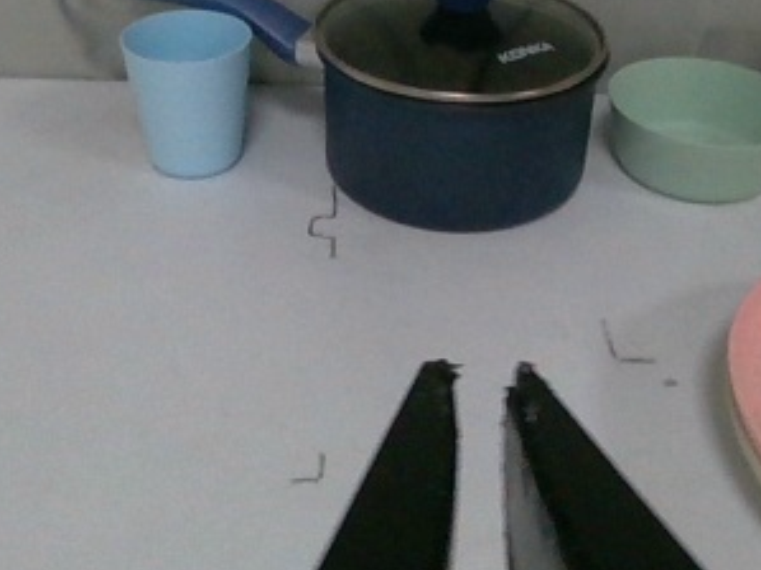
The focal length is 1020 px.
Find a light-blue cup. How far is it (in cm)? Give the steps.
Position in the image: (181, 54)
Edges: (185, 11), (185, 176)
Size in pixels = 176 - 11 = 165 px
Real size ≈ 10.3 cm
Distance from the camera = focal length · real size / size in pixels = 1020 · 10.3 / 165 = 63.7 cm
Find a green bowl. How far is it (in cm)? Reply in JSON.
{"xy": [680, 143], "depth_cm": 58.4}
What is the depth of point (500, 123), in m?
0.53
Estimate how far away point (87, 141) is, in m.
0.66
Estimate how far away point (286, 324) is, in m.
0.51
